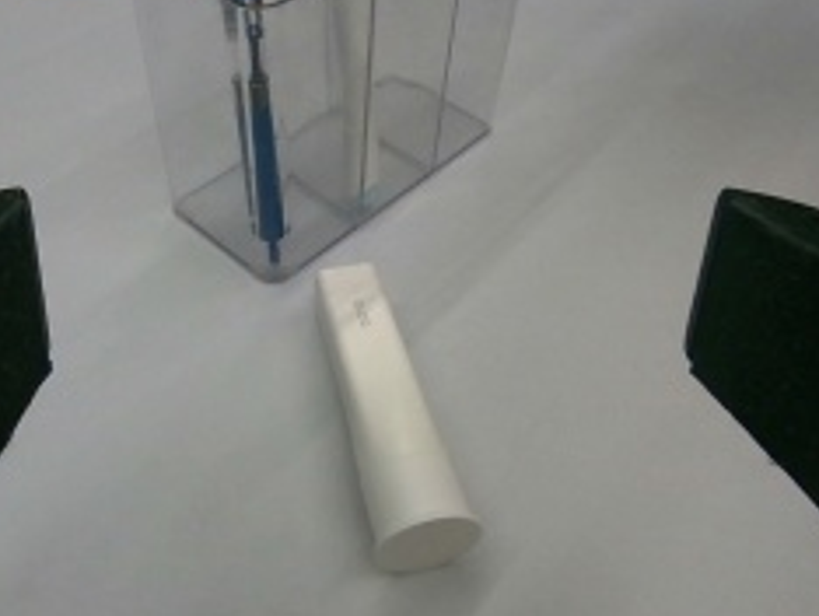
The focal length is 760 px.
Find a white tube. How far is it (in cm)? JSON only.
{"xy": [425, 526], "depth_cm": 17.5}
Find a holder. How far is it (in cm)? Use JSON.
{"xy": [383, 29], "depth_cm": 22.3}
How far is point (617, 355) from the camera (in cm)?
23.7
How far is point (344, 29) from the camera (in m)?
0.21
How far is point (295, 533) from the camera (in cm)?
19.9
